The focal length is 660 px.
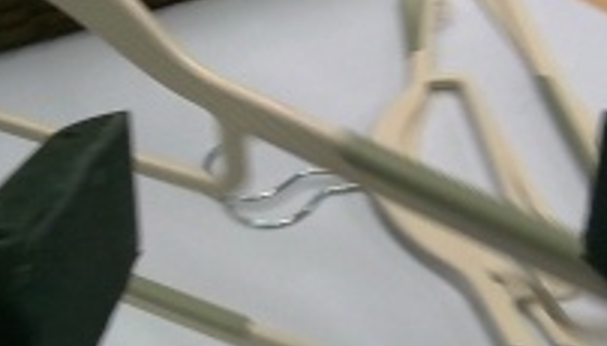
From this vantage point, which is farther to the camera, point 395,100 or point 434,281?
point 395,100

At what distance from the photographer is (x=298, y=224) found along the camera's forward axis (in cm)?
30.9

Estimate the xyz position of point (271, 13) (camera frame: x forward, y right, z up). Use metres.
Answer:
(0.443, -0.022, 0.110)

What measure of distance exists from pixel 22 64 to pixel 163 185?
5.58 inches

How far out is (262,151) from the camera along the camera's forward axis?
342mm

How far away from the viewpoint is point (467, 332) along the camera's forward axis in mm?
270

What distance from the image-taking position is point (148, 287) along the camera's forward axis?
0.903 ft

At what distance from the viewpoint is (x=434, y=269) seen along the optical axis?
0.960ft

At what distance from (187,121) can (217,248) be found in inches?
3.58

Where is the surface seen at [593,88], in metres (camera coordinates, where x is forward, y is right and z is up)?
(0.390, 0.175, 0.051)

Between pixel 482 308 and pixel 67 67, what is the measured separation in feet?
0.893

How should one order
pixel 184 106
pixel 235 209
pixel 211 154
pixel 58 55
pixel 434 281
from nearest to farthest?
pixel 434 281 → pixel 235 209 → pixel 211 154 → pixel 184 106 → pixel 58 55

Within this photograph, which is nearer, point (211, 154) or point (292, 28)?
point (211, 154)

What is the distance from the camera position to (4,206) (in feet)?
0.246

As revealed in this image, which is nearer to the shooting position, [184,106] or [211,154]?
[211,154]

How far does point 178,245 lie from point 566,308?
0.555 ft

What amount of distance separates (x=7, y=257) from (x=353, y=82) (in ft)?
1.097

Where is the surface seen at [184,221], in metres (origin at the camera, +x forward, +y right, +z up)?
(0.308, -0.055, -0.022)

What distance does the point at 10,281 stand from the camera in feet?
0.220

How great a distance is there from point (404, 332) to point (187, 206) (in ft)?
0.383

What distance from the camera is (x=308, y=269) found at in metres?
0.291

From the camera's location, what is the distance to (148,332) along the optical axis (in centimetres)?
26.6

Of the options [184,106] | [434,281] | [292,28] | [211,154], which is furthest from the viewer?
[292,28]
